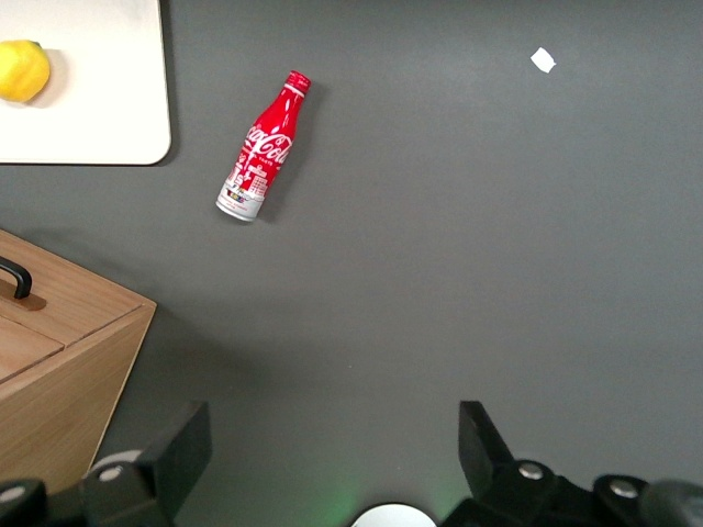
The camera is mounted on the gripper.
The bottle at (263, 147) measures 53 mm across.
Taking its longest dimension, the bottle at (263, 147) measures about 188 mm.
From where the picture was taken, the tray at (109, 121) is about 542 mm away.
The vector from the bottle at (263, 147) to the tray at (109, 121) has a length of 223 mm.
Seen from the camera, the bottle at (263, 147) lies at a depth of 491 mm.
